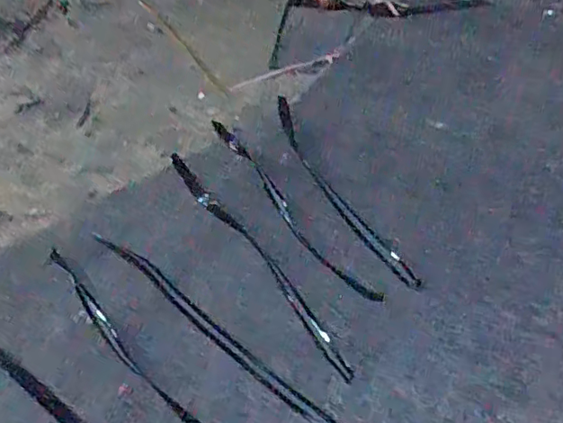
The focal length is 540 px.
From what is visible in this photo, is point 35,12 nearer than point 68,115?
No

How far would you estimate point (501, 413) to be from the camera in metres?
0.581

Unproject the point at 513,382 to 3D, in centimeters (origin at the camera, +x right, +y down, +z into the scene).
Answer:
(25.7, 18.9, 60.2)

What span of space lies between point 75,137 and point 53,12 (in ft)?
1.668

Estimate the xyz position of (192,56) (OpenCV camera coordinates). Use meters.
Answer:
(-0.182, -0.316, 1.109)

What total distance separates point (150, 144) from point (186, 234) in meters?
0.242

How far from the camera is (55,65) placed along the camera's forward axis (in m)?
1.175

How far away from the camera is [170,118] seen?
0.998 metres

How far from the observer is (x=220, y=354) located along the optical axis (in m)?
0.642

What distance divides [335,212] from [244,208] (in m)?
0.137

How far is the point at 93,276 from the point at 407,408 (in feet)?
1.444

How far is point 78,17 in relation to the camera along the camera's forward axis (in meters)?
1.269

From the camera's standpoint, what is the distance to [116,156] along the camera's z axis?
0.943 m

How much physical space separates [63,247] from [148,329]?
0.236 metres

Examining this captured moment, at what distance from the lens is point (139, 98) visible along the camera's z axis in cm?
104.1

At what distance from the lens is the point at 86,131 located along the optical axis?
1009 millimetres

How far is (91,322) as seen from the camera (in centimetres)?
69.3

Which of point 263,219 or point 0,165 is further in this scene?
point 0,165

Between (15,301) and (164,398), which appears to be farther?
(15,301)

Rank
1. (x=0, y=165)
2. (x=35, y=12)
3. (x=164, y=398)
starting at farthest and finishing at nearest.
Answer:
(x=35, y=12) → (x=0, y=165) → (x=164, y=398)

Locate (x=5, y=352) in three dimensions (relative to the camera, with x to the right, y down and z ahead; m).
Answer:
(-0.344, 0.176, 0.679)

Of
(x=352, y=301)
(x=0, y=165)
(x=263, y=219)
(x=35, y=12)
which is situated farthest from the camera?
(x=35, y=12)

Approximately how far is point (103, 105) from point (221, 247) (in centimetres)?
45.1
